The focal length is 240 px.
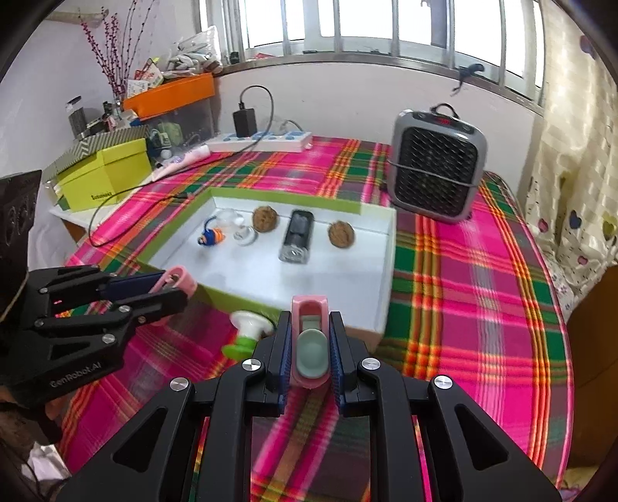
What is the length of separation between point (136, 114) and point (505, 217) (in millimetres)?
890

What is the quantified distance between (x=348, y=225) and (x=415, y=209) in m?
0.11

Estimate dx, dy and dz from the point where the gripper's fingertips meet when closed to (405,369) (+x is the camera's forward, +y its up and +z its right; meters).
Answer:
(0.026, -0.047, 0.073)

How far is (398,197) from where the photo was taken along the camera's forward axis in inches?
10.93

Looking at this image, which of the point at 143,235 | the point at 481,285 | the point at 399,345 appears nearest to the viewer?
the point at 399,345

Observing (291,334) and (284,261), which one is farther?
(284,261)

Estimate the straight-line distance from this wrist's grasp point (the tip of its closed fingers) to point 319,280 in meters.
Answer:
0.09

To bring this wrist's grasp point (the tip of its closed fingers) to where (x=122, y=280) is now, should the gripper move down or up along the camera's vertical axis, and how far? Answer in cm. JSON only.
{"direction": "up", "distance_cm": 2.2}

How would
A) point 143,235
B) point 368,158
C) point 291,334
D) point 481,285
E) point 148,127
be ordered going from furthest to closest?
point 148,127 > point 368,158 > point 143,235 > point 481,285 > point 291,334

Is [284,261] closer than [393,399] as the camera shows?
No

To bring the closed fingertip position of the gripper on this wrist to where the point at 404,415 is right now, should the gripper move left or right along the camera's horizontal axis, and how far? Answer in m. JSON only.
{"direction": "right", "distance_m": 0.027}

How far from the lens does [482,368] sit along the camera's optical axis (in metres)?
0.14

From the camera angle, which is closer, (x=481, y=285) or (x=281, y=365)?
(x=281, y=365)

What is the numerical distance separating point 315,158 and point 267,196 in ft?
0.65

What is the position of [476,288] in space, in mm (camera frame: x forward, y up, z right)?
(200, -31, 176)

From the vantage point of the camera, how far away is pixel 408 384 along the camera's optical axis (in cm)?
7.0

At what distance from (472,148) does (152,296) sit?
0.32 meters

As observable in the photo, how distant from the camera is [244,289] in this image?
21.7 cm

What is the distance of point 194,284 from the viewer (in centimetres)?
16.0

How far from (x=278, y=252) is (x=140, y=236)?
0.743 ft

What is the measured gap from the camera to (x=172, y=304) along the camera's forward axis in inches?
5.49

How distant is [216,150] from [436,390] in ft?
1.95

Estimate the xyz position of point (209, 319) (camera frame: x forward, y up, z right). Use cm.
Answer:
(19.5, -5.4, -8.8)

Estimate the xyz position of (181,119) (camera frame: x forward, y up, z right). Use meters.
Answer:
(0.493, 0.376, -0.340)

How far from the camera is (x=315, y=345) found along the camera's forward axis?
0.10 metres

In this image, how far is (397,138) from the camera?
0.24 meters

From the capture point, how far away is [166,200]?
0.36m
